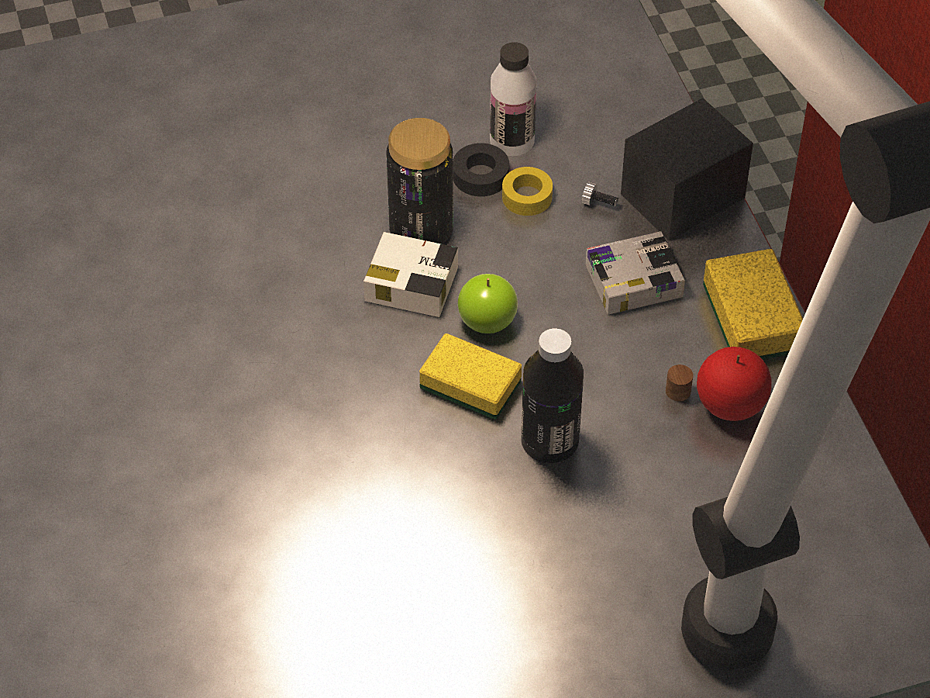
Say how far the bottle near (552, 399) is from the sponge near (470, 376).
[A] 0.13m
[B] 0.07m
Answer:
A
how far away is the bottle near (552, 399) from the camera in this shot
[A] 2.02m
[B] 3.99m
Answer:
A
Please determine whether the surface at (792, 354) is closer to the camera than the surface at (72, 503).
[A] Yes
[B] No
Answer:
A
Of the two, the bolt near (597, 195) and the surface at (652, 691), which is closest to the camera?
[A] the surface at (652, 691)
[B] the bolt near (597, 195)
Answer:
A
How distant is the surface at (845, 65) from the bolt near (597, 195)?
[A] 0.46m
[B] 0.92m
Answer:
B
